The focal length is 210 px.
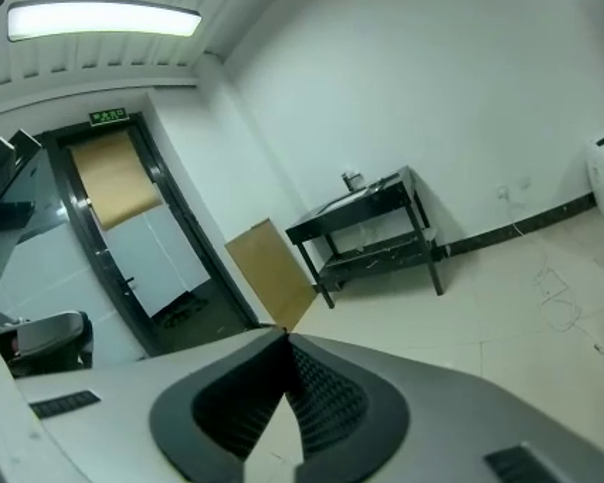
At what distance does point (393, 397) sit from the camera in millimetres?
56

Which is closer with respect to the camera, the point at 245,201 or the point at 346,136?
the point at 346,136

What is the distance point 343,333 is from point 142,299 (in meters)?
1.598

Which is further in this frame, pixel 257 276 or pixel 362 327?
pixel 257 276

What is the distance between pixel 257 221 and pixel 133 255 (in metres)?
1.148

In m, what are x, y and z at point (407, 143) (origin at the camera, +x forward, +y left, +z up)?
(1.388, -0.781, 0.702)

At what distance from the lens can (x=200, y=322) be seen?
176.5 centimetres

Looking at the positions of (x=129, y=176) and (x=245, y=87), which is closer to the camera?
(x=129, y=176)

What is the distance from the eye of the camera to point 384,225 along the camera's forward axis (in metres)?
1.729

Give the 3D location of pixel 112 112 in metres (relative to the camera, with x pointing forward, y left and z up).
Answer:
(1.263, 1.636, 1.097)

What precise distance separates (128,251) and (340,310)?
184.8 cm

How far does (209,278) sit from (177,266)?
312mm

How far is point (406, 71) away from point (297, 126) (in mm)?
997

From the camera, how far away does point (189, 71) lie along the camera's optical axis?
168.7cm

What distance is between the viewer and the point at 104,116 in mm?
1212

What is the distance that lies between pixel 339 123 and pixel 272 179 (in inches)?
30.40

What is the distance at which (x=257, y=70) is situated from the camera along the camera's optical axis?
5.367ft

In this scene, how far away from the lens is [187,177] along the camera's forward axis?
1.655 meters

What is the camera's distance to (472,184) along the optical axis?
4.190ft

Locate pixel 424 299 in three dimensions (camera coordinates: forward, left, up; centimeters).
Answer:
(137.9, -85.6, -41.4)

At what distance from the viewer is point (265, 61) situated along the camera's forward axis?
1.559m
